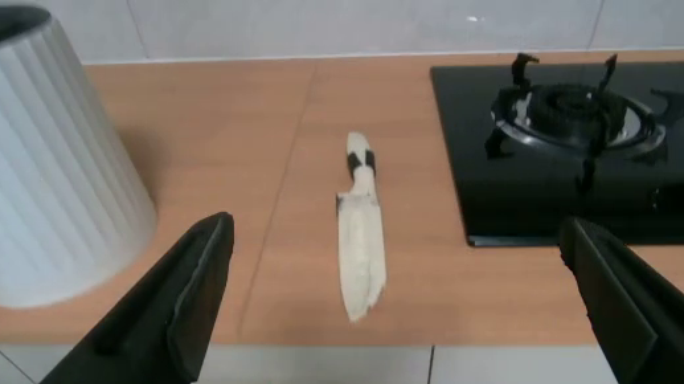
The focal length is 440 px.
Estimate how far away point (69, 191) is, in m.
0.33
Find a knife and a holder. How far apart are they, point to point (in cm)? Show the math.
Knife: at (361, 237), depth ~ 40.5 cm
Holder: at (36, 158), depth ~ 30.7 cm
Gap in the image plane ~ 23.7 cm
Depth gap = 40.5 - 30.7 = 9.8 cm
Total distance = sqrt(gap in the image plane**2 + depth gap**2) = sqrt(23.7**2 + 9.8**2) = 25.6 cm
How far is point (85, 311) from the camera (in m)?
0.37
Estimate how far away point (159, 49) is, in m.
0.79
